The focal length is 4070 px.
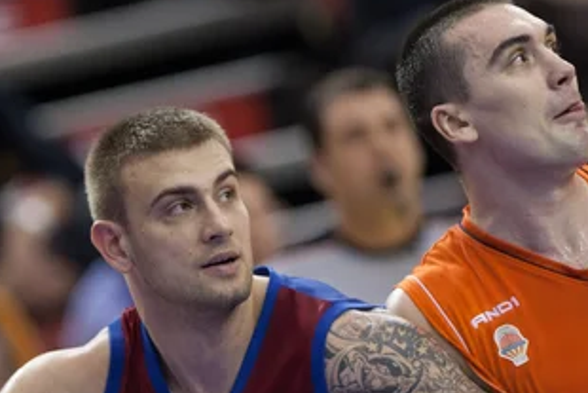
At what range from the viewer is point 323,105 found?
13.7 m

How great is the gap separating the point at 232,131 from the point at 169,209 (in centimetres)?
1099

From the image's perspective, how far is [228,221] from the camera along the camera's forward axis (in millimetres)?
8679

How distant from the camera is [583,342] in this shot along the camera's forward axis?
8532 mm

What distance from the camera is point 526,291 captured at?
8.67 m

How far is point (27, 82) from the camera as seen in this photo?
19.6 metres

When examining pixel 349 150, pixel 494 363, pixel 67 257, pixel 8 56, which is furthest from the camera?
pixel 8 56

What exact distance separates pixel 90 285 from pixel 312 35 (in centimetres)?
541

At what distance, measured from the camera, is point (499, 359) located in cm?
854

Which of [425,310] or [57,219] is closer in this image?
[425,310]

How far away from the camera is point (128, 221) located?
8.90 metres

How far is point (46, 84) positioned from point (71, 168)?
8.11 ft

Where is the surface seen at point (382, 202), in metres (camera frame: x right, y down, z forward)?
(0.28, 0.02, 13.13)

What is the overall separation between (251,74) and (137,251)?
1127 cm

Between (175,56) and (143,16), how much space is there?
0.28 metres

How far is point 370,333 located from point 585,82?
7.61 meters

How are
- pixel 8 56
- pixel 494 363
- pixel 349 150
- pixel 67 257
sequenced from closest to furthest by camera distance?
pixel 494 363 < pixel 349 150 < pixel 67 257 < pixel 8 56

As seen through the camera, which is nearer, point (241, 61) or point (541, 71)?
point (541, 71)

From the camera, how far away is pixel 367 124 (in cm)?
1325

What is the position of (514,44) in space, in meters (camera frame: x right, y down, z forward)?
(0.47, -0.32, 8.70)

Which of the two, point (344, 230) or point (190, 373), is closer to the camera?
point (190, 373)

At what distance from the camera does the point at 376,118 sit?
13.3 meters

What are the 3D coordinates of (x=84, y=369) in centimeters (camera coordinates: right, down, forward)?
(-47, 39, 913)
